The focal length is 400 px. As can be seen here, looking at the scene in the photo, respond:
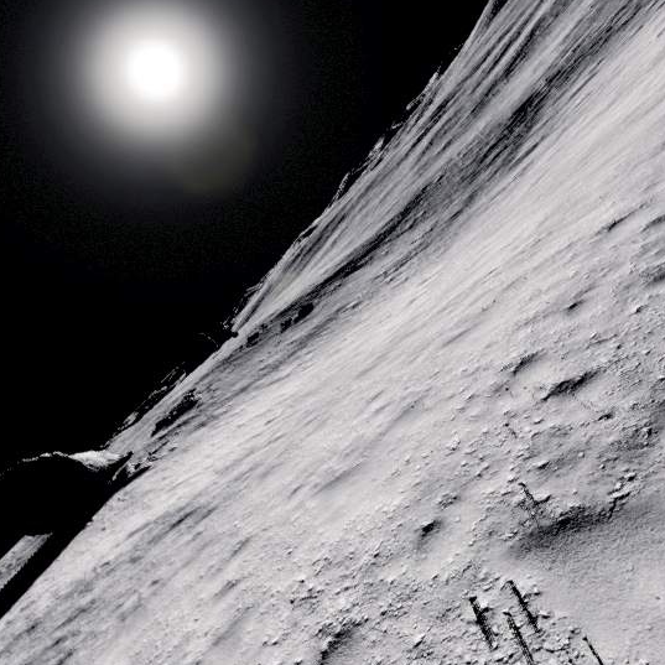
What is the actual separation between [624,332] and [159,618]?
888cm

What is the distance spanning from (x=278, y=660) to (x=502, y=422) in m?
3.64

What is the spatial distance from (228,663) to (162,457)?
24.0 meters

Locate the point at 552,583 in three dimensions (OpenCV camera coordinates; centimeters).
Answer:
(163, 187, 295)

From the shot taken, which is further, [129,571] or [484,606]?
[129,571]

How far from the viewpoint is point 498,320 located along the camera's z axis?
7.91 meters

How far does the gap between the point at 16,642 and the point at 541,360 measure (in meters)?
18.5

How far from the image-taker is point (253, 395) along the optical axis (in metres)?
26.2

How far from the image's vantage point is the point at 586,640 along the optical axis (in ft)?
8.01

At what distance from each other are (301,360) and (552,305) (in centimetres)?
2114

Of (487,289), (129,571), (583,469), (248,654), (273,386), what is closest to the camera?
(583,469)

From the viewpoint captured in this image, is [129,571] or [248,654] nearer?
[248,654]

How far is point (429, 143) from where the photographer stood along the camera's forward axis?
245ft

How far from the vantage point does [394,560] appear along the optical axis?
414 cm

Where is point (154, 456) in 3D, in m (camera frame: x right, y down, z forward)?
(-12.64, 8.78, 27.47)

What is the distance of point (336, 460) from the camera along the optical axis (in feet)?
25.0

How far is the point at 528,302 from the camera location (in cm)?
757

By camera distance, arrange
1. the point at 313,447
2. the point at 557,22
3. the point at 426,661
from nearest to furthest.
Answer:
the point at 426,661 < the point at 313,447 < the point at 557,22

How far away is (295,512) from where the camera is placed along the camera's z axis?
6.89 meters

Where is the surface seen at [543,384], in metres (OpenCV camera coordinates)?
(2.65, 0.66, 5.07)

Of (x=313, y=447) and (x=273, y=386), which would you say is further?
(x=273, y=386)

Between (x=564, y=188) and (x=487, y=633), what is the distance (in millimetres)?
15056

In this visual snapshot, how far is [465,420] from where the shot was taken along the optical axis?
5513 mm
